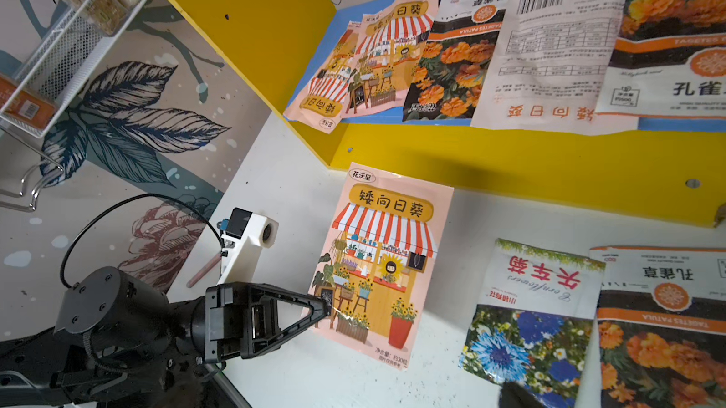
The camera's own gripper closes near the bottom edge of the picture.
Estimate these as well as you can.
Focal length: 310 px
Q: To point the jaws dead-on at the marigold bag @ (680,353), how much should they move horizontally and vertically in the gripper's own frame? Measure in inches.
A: Aligning the claw with the marigold bag @ (680,353) in the gripper's own frame takes 11.3 in to the right and 4.9 in down.
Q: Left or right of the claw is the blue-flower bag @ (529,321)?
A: Looks like right.
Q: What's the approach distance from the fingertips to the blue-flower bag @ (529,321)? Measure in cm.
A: Roughly 18.6 cm.
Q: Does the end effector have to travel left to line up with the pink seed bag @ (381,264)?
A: No.
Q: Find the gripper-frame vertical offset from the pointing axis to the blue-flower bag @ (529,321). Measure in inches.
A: Move 5.7 in down.
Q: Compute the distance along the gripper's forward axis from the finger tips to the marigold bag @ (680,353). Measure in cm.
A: It's 12.7 cm.
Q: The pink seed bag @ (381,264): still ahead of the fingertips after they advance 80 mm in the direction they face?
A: Yes.
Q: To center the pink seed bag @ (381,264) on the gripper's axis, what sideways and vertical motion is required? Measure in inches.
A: It's 1.4 in to the right and 3.3 in down.
